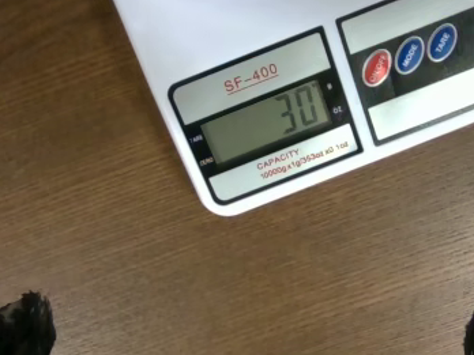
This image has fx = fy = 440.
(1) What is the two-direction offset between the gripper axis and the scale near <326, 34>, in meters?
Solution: right by 0.024 meters / up by 0.043 meters
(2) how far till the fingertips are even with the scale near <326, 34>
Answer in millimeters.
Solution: 114 millimeters
